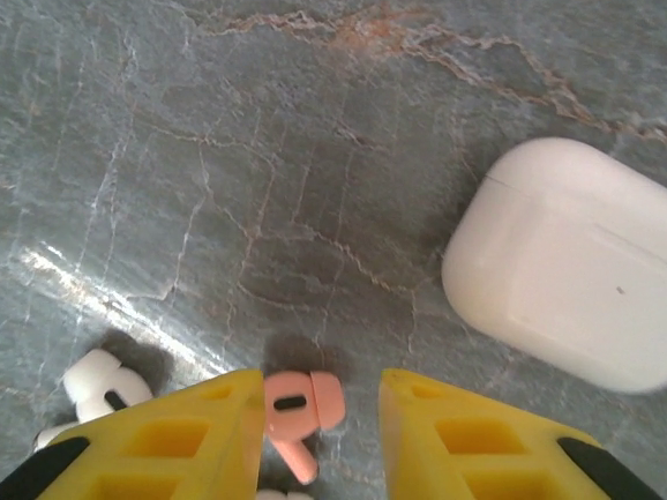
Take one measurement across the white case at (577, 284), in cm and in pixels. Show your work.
Physical size ≈ 4.2 cm
Edges: (542, 358), (632, 171)
Apparent size = √((632 − 542)² + (358 − 171)²) = 208 px
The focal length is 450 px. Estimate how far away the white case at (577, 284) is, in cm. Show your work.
Distance from the camera = focal length × physical size ÷ apparent size = 450 × 4.2 ÷ 208 = 9.1 cm
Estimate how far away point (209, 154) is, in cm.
10.0
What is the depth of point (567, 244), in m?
0.087
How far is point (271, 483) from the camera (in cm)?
12.0
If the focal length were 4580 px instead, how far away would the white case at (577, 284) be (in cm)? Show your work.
Distance from the camera = focal length × physical size ÷ apparent size = 4580 × 4.2 ÷ 208 = 92.5 cm
